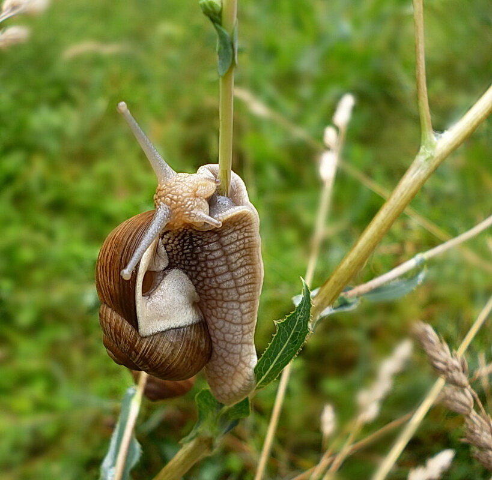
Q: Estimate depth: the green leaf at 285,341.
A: 20.7 centimetres
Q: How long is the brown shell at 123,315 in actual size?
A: 3.9 centimetres
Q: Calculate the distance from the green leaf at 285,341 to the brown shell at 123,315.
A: 4.2 centimetres
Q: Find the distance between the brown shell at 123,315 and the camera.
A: 21.7 centimetres
